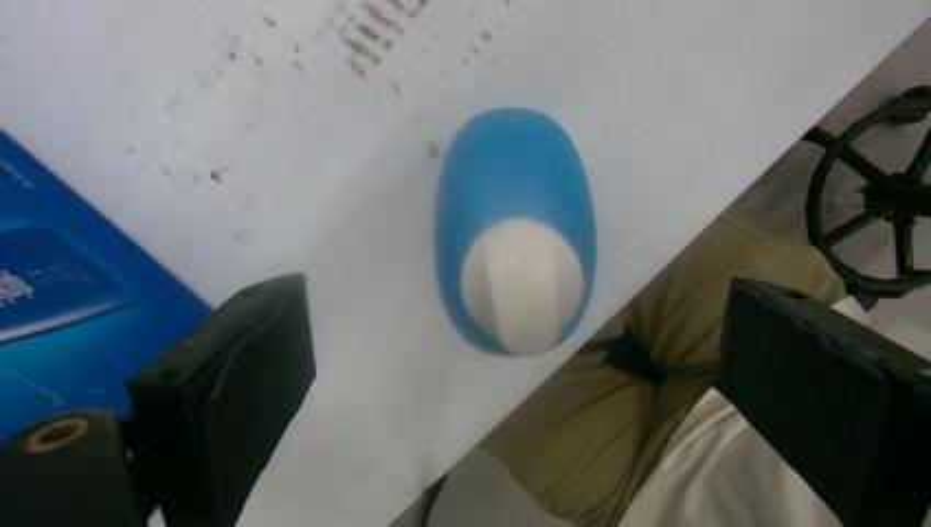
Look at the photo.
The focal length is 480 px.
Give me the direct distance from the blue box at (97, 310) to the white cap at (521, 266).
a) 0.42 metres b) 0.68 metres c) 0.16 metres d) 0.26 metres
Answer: d
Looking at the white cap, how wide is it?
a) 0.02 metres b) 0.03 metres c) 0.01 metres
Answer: b
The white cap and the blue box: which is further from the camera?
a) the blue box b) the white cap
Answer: a
